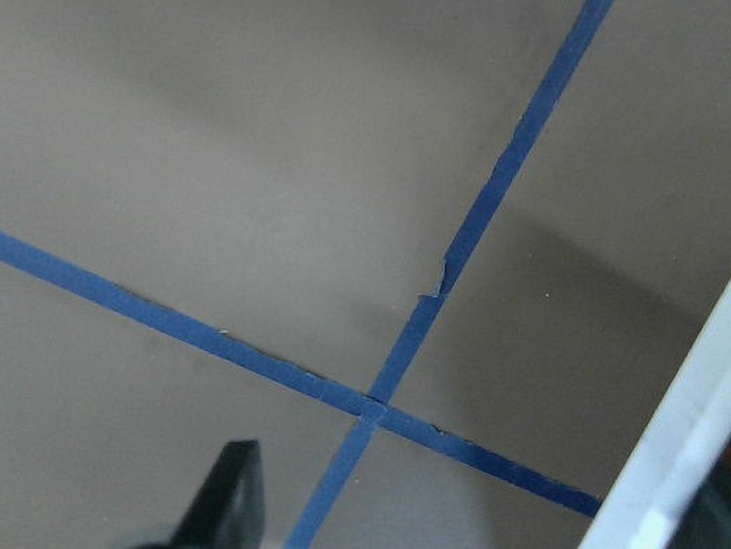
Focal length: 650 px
L/R offset to the handle near (713,409) from the tips?
=> 2.1 in right
In the wrist camera, up or down from the end effector centerline, how far is the handle near (713,409)?
=> 0.7 in up
From the camera, how far is the handle near (713,409)?
=> Approx. 5.5 in
